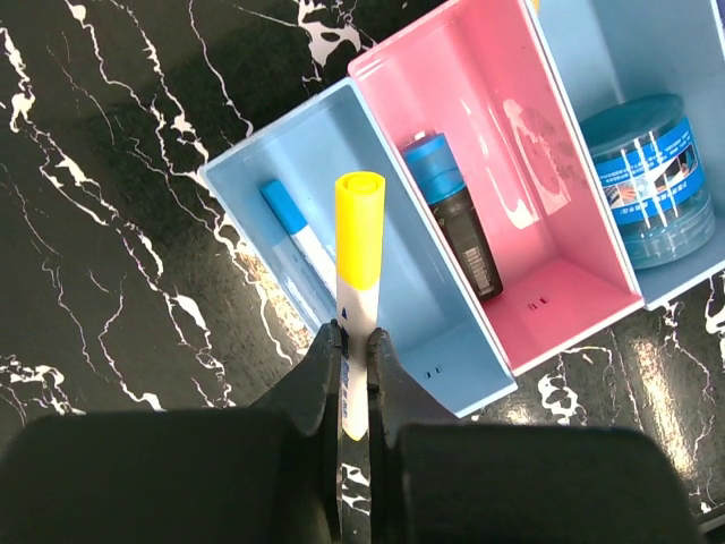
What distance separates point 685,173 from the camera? 8.2 inches.
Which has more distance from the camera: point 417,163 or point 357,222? Point 417,163.
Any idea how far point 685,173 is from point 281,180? 8.1 inches.
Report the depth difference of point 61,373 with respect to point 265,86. 1.5 inches.
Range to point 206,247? 10.4 inches.
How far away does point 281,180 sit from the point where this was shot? 9.9 inches.
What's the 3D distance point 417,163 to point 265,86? 3.7 inches.
